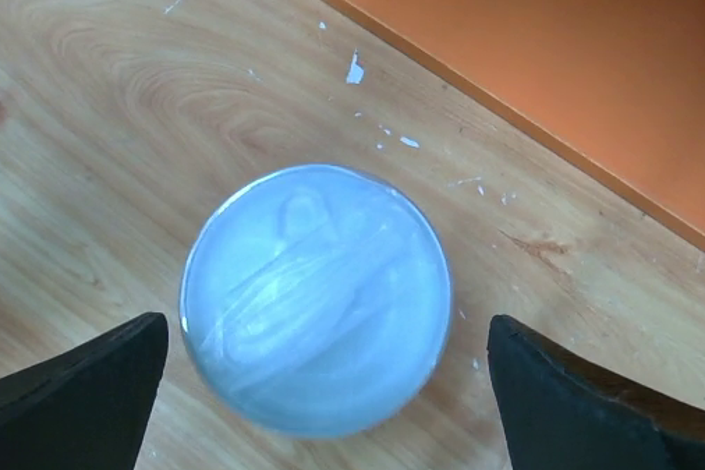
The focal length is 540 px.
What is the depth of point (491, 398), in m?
0.222
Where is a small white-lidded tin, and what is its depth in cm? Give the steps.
Position in the image: (316, 290)
Edges: (256, 421), (377, 180)
Span in pixels = √((377 − 256)² + (421 − 180)²) = 270 px
Actual span ≈ 7.3 cm
Distance = focal length × actual span ÷ span in pixels = 540 × 7.3 ÷ 270 = 14.6 cm
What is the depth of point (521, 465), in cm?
12.2
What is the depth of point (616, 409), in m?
0.083
